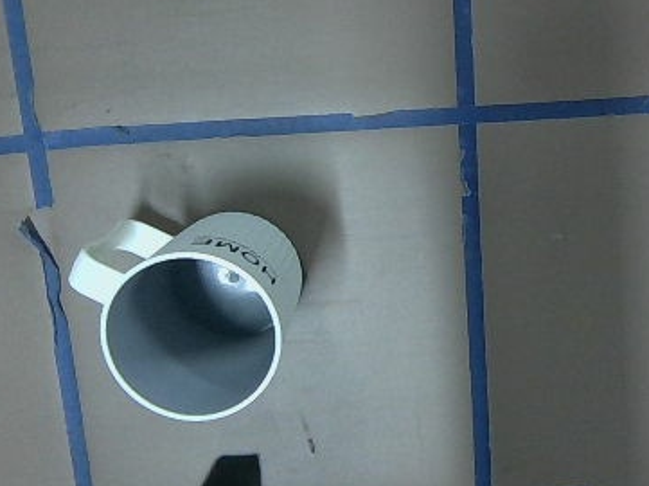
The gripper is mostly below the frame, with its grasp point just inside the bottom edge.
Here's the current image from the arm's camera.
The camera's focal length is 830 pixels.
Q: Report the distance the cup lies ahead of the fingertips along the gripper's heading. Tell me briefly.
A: 306 mm from the fingertips.
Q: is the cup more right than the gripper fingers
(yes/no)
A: No.
